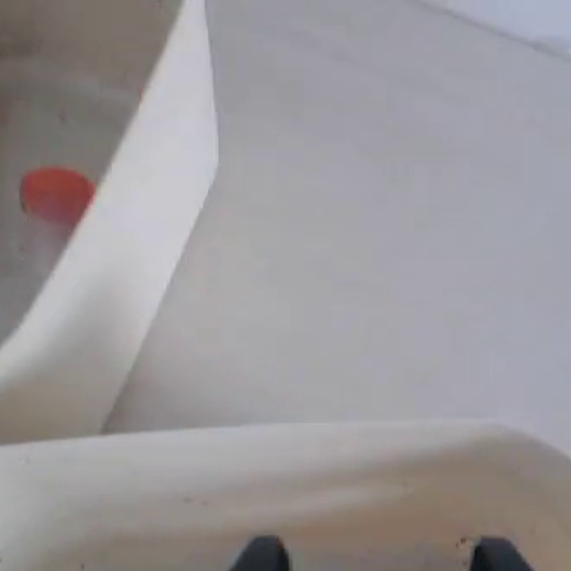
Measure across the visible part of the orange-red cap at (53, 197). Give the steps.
True size ~ 2.9 cm
Edges: (45, 218), (65, 169)
Size in the image = sqrt((65 - 45)**2 + (218 - 169)**2) = 53 px
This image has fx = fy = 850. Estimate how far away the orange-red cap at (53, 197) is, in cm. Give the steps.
Distance from the camera = focal length * true size / size in the image = 850 * 2.9 / 53 = 46.5 cm
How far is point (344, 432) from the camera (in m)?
0.27
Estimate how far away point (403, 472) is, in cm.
30.9
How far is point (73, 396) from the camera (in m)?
0.35
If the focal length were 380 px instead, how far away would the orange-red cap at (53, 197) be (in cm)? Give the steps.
Distance from the camera = focal length * true size / size in the image = 380 * 2.9 / 53 = 20.8 cm
